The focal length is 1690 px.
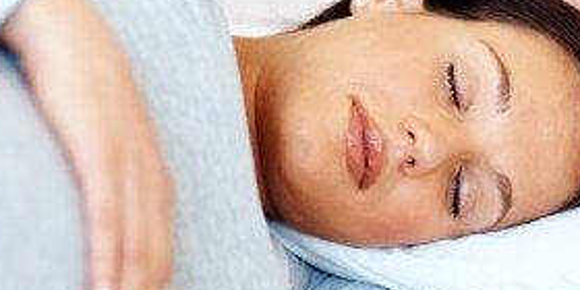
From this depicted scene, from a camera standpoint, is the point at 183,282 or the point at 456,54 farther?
the point at 456,54

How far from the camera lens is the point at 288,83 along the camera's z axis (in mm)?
1365

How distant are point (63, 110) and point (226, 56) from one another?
0.86 feet

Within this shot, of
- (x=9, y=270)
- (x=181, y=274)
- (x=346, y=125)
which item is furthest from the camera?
(x=346, y=125)

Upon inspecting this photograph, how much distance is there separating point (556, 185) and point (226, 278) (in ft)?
1.30

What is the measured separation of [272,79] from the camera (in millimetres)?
1387

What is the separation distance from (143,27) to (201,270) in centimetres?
17

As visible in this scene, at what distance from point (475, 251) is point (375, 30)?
20 cm

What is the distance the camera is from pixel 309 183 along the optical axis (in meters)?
1.35

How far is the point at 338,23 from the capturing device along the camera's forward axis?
1.42 metres

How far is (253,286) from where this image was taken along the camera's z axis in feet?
3.90

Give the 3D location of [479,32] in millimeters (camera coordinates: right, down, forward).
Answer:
(159, -95, 1424)

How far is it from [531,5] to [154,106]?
0.50 metres

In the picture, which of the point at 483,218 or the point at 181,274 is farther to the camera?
the point at 483,218

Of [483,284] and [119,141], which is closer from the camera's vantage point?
[119,141]

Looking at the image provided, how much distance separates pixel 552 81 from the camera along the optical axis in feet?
4.71

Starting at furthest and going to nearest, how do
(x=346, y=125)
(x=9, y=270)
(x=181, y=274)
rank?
(x=346, y=125)
(x=181, y=274)
(x=9, y=270)

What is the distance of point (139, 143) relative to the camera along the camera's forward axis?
1007 mm

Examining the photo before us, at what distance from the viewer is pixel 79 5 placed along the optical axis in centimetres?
102

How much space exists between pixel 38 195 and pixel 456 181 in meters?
0.51

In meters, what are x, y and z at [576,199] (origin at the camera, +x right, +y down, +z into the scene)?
(0.25, 0.05, 1.51)

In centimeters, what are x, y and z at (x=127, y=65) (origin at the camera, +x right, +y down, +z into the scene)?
(-10, -5, 104)

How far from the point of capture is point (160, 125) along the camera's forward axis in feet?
3.69
